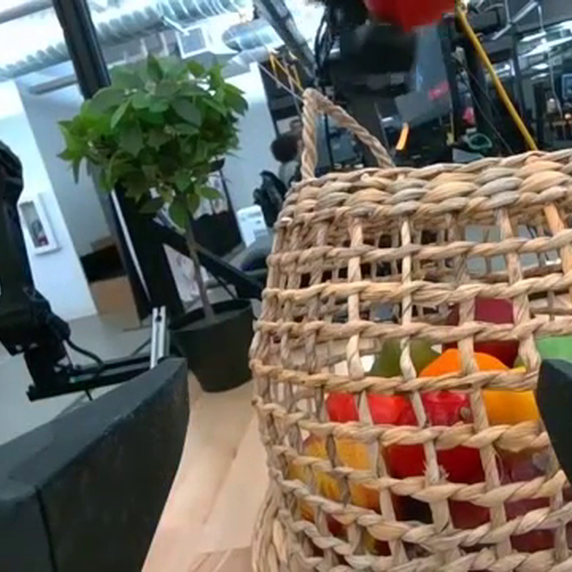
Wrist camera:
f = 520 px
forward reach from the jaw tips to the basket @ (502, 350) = 11.3 cm
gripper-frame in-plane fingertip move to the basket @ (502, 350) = 7.0 cm to the right, 5.2 cm down
